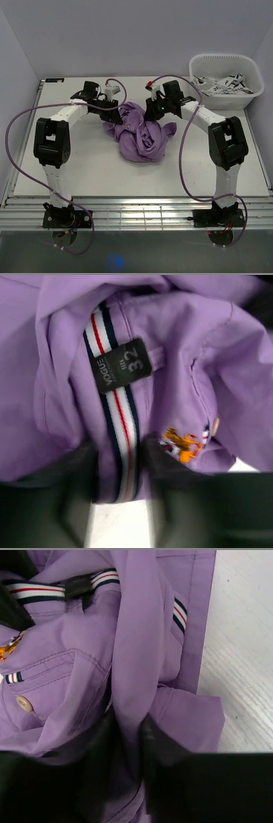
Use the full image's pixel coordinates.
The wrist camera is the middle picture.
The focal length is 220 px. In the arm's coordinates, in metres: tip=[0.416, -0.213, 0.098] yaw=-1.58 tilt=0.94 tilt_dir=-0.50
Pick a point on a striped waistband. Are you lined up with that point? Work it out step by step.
Striped waistband: pixel (117, 406)
Going straight down, the gripper lands at: (121, 438)
Error right in the image: about -0.009 m
Error up in the image: about 0.022 m
Image right, in the arm's axes = (cos(yaw), sin(yaw)) = (cos(-1.58), sin(-1.58)) = (-0.009, -1.000)
Image up, in the arm's axes = (-sin(yaw), cos(yaw)) = (1.000, -0.009)
Move = error right * image right + error up * image up = -0.009 * (-0.009, -1.000) + 0.022 * (1.000, -0.009) = (0.022, 0.009) m
Target = tip + move = (0.416, -0.213) + (0.022, 0.009) = (0.438, -0.204) m
Length of the move = sqrt(0.022^2 + 0.009^2) = 0.024 m
Lined up (within 0.02 m)? 0.024 >= 0.02, so no
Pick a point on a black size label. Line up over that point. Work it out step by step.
Black size label: pixel (121, 363)
Going straight down, the gripper lands at: (121, 438)
Error right in the image: about -0.008 m
Error up in the image: about 0.047 m
Image right, in the arm's axes = (cos(yaw), sin(yaw)) = (cos(-1.58), sin(-1.58)) = (-0.009, -1.000)
Image up, in the arm's axes = (-sin(yaw), cos(yaw)) = (1.000, -0.009)
Move = error right * image right + error up * image up = -0.008 * (-0.009, -1.000) + 0.047 * (1.000, -0.009) = (0.047, 0.008) m
Target = tip + move = (0.416, -0.213) + (0.047, 0.008) = (0.463, -0.205) m
Length of the move = sqrt(0.047^2 + 0.008^2) = 0.048 m
Lined up already (within 0.02 m)? 0.048 >= 0.02, so no
